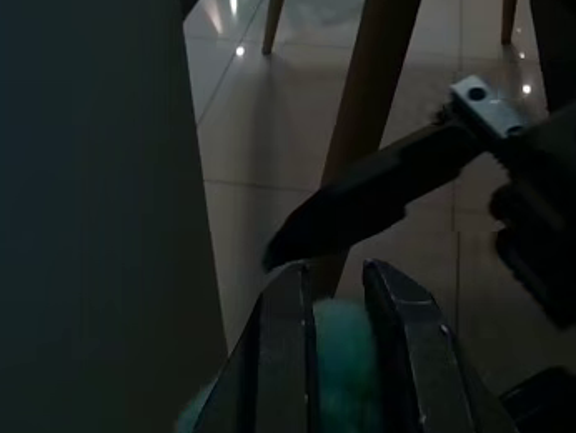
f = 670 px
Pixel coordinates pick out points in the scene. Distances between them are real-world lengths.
**Question:** Between the spot at pixel (162, 82) and the spot at pixel (335, 332), how far is it?
**Answer:** 376mm

**Question:** Is it the spot at pixel (390, 40) or the spot at pixel (132, 15) that's farther from the camera?
**Answer:** the spot at pixel (390, 40)

**Question:** I'd like the distance from the camera to the spot at pixel (260, 370).
**Answer:** 82mm

